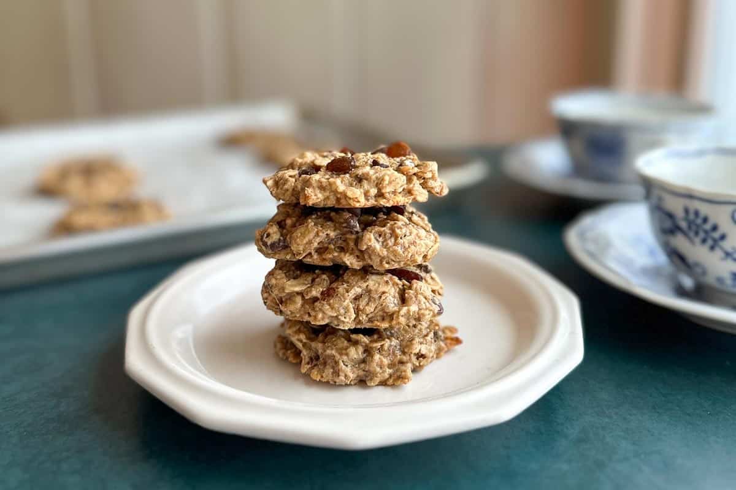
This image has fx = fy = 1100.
Do you think the oatmeal cookie at pixel (x=363, y=352) or the blue and white teacup at pixel (x=625, y=128) is closer to the camera?
Answer:
the oatmeal cookie
How wide does the stack of cookies at pixel (x=354, y=265) measure?
Answer:
60 mm
The oatmeal cookie at pixel (x=363, y=352): how long?
Answer:
66 mm
What's the z-distance of the stack of cookies at pixel (x=354, y=265) from the camera?
Answer:
378 mm
How far apart are the oatmeal cookie at pixel (x=363, y=352) and the stack of cookies at pixel (x=354, y=265) in real space, point to point?
Answer:
32 mm
